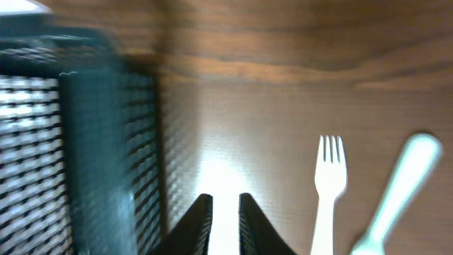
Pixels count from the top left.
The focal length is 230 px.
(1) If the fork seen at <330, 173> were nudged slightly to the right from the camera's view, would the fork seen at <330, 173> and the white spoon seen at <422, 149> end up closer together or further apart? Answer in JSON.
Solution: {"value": "closer together"}
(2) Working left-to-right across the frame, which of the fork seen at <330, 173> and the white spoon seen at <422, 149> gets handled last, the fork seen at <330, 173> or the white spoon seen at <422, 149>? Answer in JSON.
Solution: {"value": "the white spoon"}
